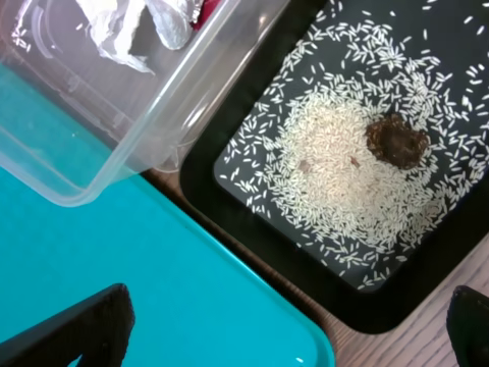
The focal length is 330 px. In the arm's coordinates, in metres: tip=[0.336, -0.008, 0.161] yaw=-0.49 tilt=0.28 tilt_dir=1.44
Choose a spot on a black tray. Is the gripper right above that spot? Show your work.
Black tray: pixel (371, 311)
Going straight down, the gripper lands at: (311, 192)
Gap right in the image ≈ 0.049 m
Gap up in the image ≈ -0.093 m
Image right, in the arm's axes = (cos(yaw), sin(yaw)) = (cos(-0.49), sin(-0.49)) = (0.882, -0.471)
Image up, in the arm's axes = (-sin(yaw), cos(yaw)) = (0.471, 0.882)
Move = gap right × image right + gap up × image up = 0.049 × (0.882, -0.471) + (-0.093) × (0.471, 0.882) = (-0.001, -0.105) m
New position = tip + move = (0.336, -0.008) + (-0.001, -0.105) = (0.335, -0.113) m
Length of the move = √((-0.001)² + (-0.105)²) = 0.105 m
Lined up (within 0.02 m)? 0.105 ≥ 0.02, so no
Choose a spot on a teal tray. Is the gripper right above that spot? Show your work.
Teal tray: pixel (50, 253)
Going straight down, the gripper lands at: (311, 192)
Gap right in the image ≈ -0.235 m
Gap up in the image ≈ -0.064 m
Image right, in the arm's axes = (cos(yaw), sin(yaw)) = (cos(-0.49), sin(-0.49)) = (0.882, -0.471)
Image up, in the arm's axes = (-sin(yaw), cos(yaw)) = (0.471, 0.882)
Move = gap right × image right + gap up × image up = -0.235 × (0.882, -0.471) + (-0.064) × (0.471, 0.882) = (-0.237, 0.054) m
New position = tip + move = (0.336, -0.008) + (-0.237, 0.054) = (0.099, 0.046) m
Length of the move = √((-0.237)² + 0.054²) = 0.243 m
Lined up (within 0.02 m)? 0.243 ≥ 0.02, so no
